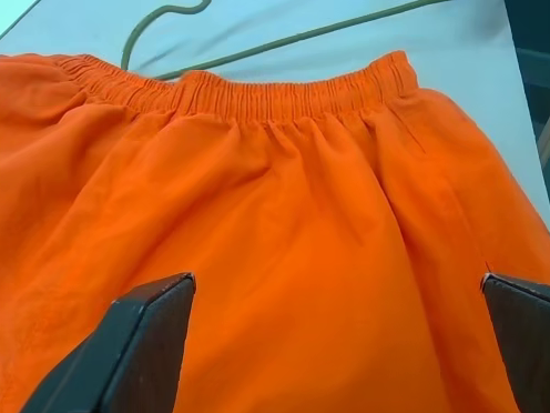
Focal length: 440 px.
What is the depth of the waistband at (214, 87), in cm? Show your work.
True size ≈ 18.4 cm
Endpoints: (85, 89), (417, 84)
Apparent size = √((417 − 85)² + (89 − 84)²) = 332 px
Distance = focal length × true size / apparent size = 440 × 18.4 / 332 = 24.4 cm
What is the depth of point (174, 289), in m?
0.092
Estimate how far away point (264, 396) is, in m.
0.150
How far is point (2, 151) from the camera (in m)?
0.216
